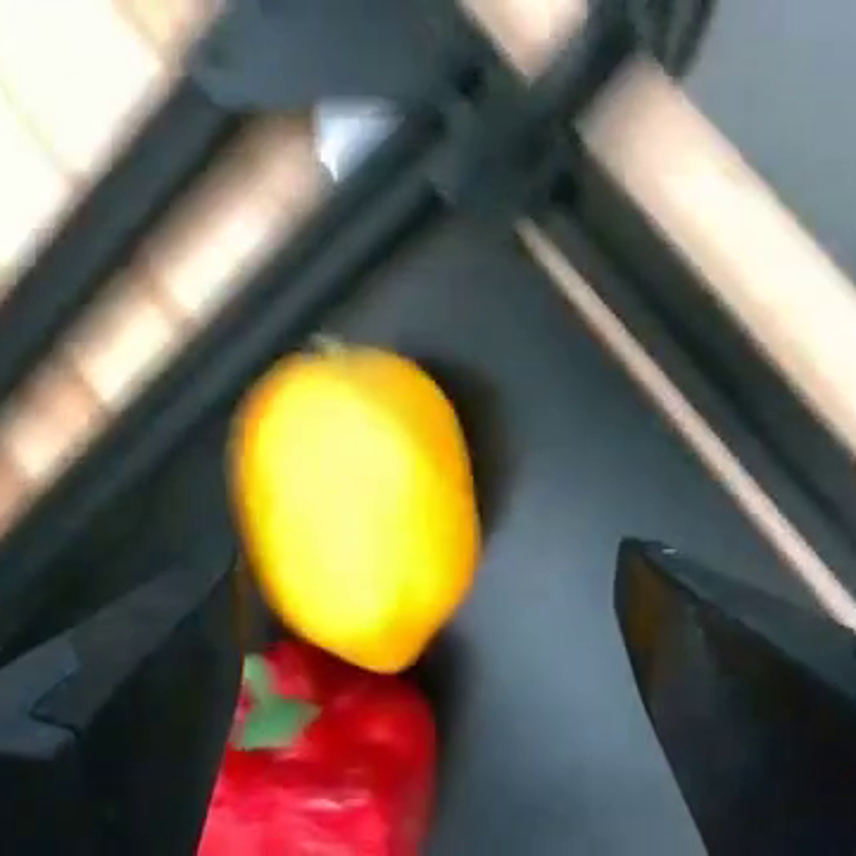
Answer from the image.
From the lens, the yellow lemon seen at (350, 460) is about 16.7 centimeters away.
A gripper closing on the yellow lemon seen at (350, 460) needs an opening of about 5.6 centimeters.
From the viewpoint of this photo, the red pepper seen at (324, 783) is 18.0 centimeters away.
